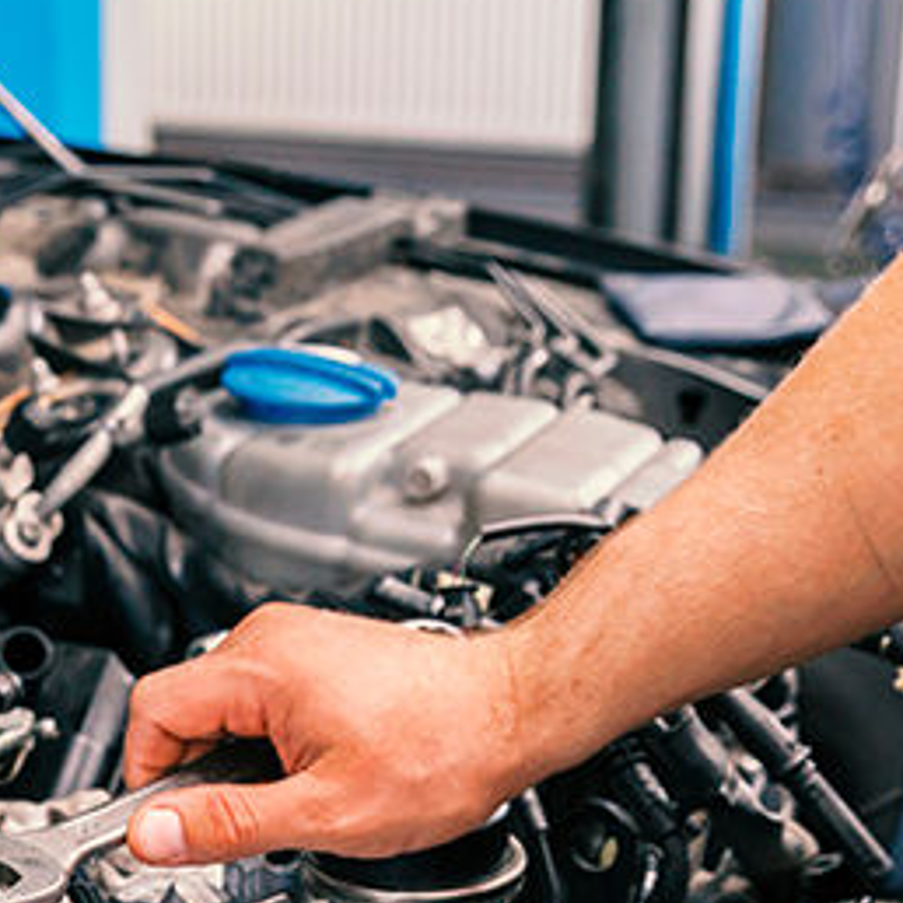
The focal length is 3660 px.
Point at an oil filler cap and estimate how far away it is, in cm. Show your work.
Position in the image: (306, 386)
Edge pixels: (218, 379), (397, 393)
Apparent span = √((397 − 218)² + (393 − 379)²) = 180 px
Actual span ≈ 7.5 cm
Distance from the camera = focal length × actual span ÷ apparent span = 3660 × 7.5 ÷ 180 = 152.5 cm
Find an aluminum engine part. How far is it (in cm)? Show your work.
Position in the image: (407, 481)
Edge pixels: (176, 509), (694, 453)
Apparent span = √((694 − 176)² + (509 − 453)²) = 521 px
Actual span ≈ 21.5 cm
Distance from the camera = focal length × actual span ÷ apparent span = 3660 × 21.5 ÷ 521 = 151.0 cm
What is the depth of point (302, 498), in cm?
150.5
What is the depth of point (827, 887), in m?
1.530
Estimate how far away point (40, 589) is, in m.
1.565
